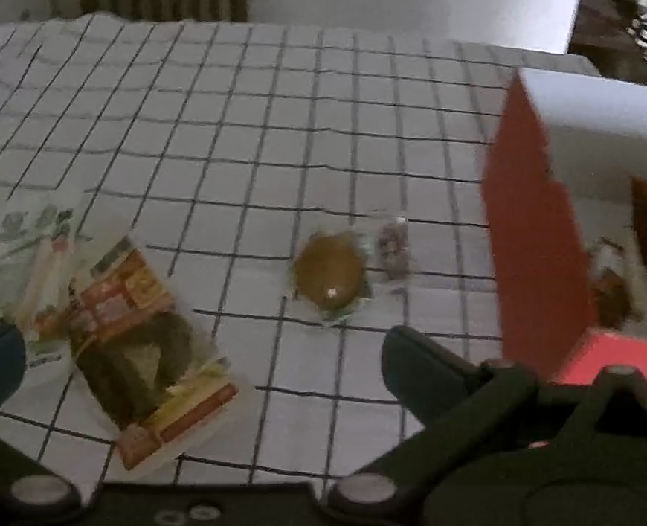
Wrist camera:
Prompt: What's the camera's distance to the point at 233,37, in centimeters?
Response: Looks like 55.2 centimeters.

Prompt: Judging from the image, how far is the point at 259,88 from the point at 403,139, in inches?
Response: They're about 5.6 inches apart.

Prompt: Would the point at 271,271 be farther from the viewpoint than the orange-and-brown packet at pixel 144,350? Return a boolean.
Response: true

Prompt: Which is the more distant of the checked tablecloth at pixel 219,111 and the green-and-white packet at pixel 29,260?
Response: The more distant is the checked tablecloth.

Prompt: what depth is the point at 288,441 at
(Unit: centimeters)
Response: Around 28.6 centimeters.

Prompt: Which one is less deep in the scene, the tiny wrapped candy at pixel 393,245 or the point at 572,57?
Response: The tiny wrapped candy at pixel 393,245 is nearer.

